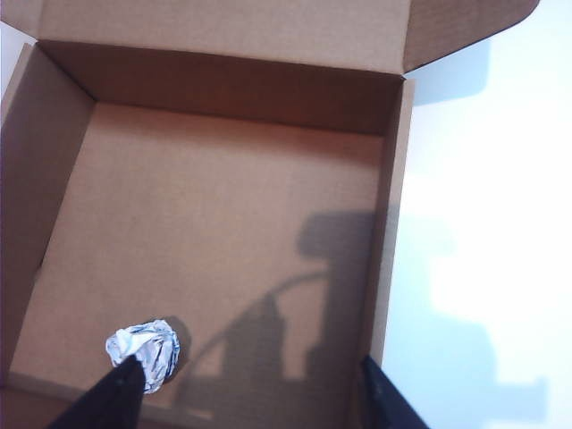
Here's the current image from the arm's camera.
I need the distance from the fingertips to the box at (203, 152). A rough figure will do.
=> 18 cm
